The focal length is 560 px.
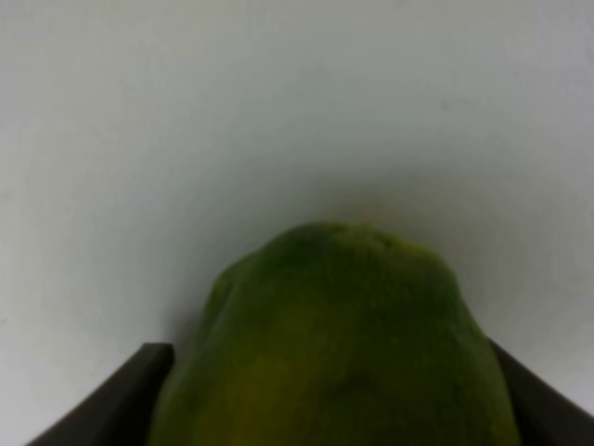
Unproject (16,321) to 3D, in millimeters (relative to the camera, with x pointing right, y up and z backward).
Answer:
(-64, -22, -129)

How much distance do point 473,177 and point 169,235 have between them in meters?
0.069

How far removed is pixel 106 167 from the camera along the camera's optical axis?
12.1 centimetres

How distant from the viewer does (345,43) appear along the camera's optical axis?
0.115 meters

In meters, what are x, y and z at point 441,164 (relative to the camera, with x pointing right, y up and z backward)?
(0.032, 0.014, -0.123)

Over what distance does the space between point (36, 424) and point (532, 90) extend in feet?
0.374

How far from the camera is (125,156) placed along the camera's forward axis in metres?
0.120

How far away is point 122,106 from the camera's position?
117 mm

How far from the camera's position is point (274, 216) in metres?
0.125

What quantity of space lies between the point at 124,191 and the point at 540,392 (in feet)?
0.307

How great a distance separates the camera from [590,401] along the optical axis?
3.76 inches

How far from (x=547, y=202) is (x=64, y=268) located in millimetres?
109

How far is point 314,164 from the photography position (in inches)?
4.80

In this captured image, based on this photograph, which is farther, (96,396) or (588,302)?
(588,302)

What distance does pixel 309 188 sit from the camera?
123mm

